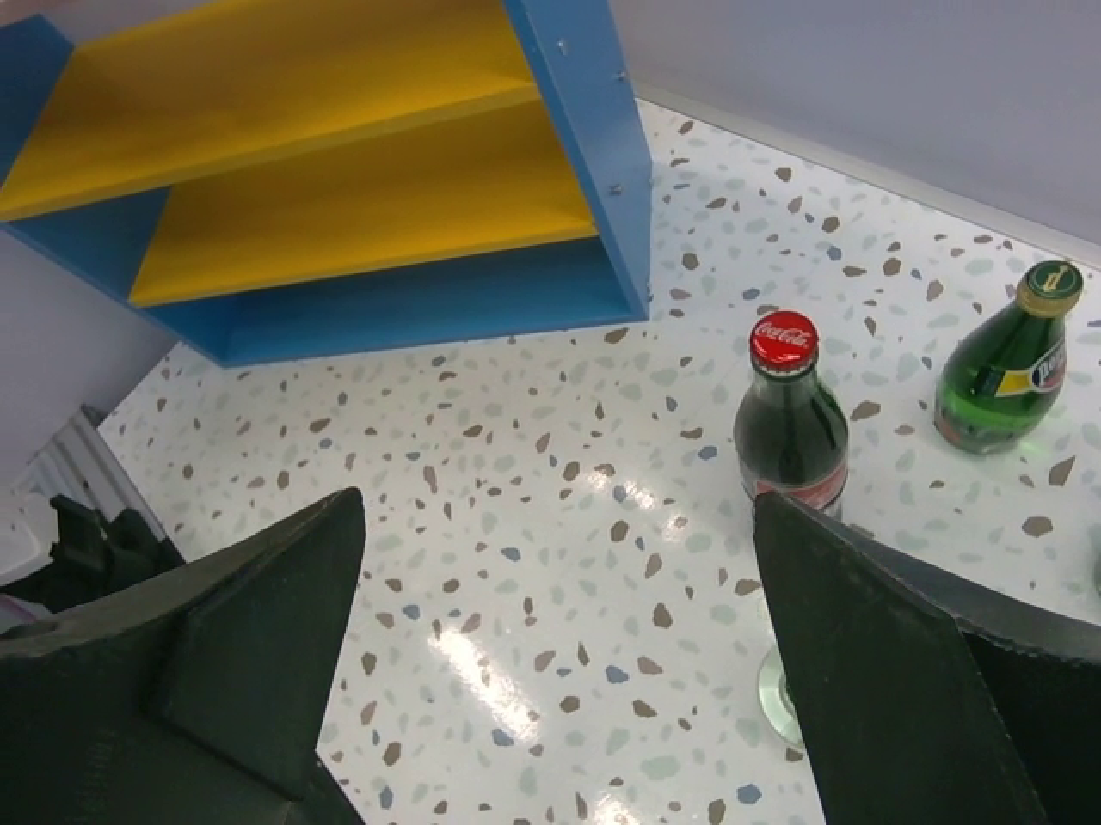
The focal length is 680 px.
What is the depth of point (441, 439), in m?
0.660
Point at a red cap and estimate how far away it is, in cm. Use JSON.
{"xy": [785, 336], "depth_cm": 27.8}
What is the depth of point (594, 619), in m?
0.543
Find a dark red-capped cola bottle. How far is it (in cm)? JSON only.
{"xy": [788, 425], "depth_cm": 32.8}
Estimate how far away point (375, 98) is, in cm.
45.0
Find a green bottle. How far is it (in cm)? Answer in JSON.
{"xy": [1000, 385], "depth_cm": 41.1}
